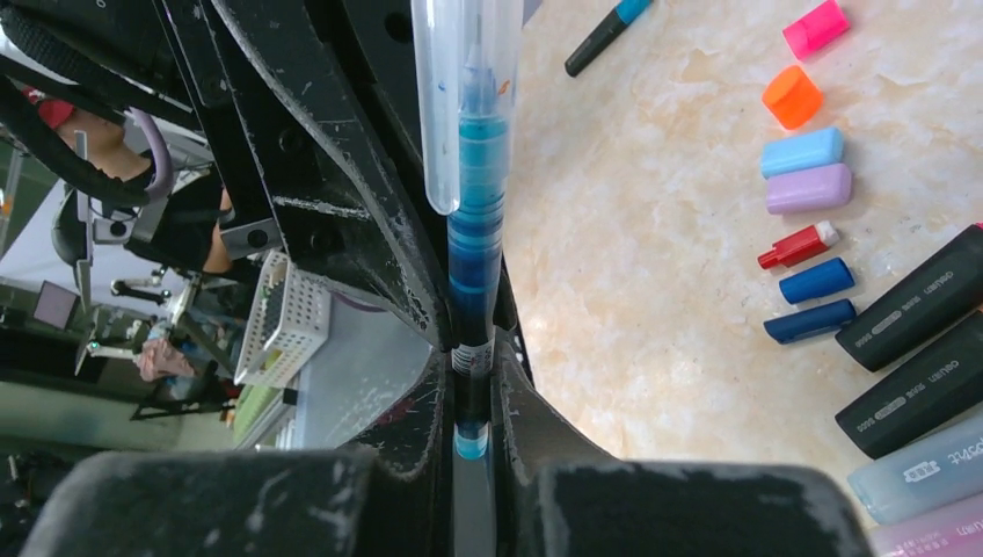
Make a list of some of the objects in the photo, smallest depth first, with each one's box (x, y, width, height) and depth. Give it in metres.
1. black marker: [836, 311, 147, 147]; 0.205 m
2. black marker: [836, 224, 147, 147]; 0.214 m
3. dark blue cap: [779, 258, 76, 46]; 0.254 m
4. dark blue cap: [764, 299, 93, 46]; 0.261 m
5. purple cap: [766, 164, 86, 51]; 0.265 m
6. light blue highlighter: [760, 126, 84, 53]; 0.274 m
7. orange cap: [762, 66, 61, 64]; 0.293 m
8. pink cap: [782, 0, 68, 60]; 0.307 m

